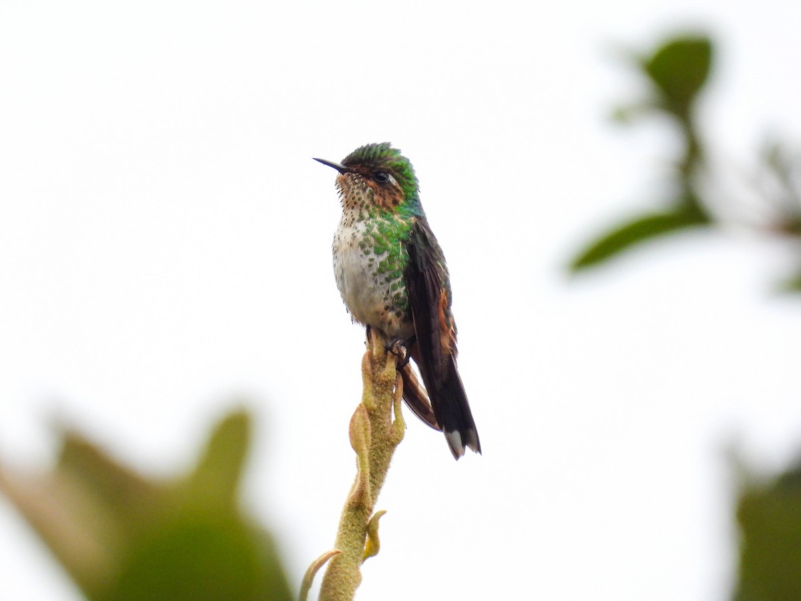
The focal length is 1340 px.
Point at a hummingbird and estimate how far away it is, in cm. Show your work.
Pixel: (401, 282)
Endpoints: (356, 149), (456, 457)
Size in the image = √((456 − 356)² + (457 − 149)²) = 324 px
Real size ≈ 8.8 cm
Distance from the camera = focal length × real size / size in the image = 1340 × 8.8 / 324 = 36.4 cm
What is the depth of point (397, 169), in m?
0.40
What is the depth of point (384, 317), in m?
0.36
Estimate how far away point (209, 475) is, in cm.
15.3
